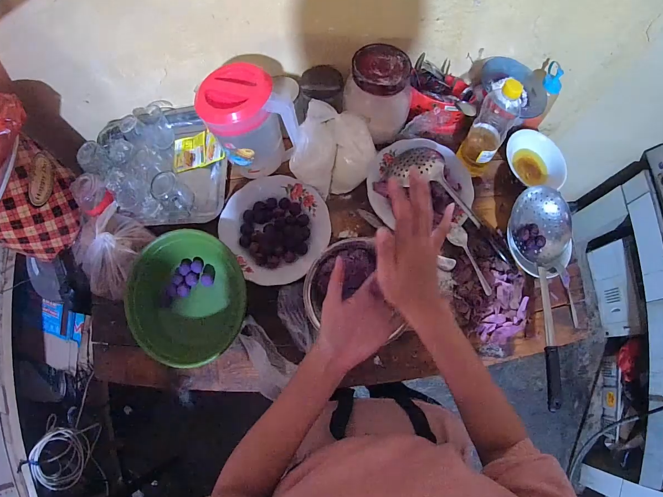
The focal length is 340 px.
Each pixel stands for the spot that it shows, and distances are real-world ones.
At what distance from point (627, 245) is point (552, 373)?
3.637 feet

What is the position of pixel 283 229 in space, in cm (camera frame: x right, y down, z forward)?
(-9.0, -3.4, 63.0)

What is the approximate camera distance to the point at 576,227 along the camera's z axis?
1400 millimetres

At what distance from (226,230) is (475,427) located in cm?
53.3

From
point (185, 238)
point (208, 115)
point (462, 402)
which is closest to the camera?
point (462, 402)

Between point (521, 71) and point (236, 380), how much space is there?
0.837 meters

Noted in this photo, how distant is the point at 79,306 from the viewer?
63.3 centimetres

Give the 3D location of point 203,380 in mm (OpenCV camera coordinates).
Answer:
(-240, 250, 573)

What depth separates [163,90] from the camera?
632 mm

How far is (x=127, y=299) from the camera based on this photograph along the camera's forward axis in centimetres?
54.4

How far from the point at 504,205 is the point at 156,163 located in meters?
0.777

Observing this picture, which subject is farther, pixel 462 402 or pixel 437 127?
pixel 437 127

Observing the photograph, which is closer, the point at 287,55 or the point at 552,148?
the point at 287,55

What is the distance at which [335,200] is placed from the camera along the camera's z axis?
67.7cm

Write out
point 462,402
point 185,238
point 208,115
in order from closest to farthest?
point 462,402, point 208,115, point 185,238

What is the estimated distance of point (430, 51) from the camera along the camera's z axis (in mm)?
570

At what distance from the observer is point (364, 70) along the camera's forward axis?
0.514 meters

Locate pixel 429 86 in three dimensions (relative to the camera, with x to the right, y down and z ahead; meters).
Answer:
(0.198, -0.327, 0.613)

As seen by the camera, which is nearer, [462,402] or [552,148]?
[462,402]

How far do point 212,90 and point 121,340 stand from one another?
52.4cm

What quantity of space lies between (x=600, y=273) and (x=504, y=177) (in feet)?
3.872

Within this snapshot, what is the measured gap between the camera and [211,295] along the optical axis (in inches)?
24.12

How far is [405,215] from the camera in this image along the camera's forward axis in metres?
0.364
